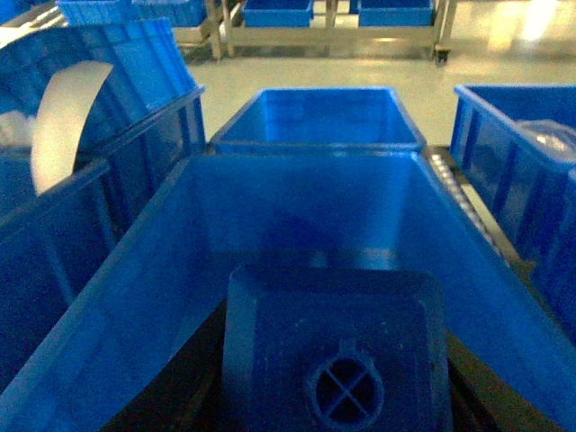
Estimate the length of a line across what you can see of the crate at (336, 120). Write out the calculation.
Real size ≈ 32.2 cm
Opposite edges: (226, 122), (410, 119)
Apparent size = √((410 − 226)² + (122 − 119)²) = 184 px
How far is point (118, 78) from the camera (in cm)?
59.1
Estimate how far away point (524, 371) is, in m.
0.237
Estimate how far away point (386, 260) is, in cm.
53.9
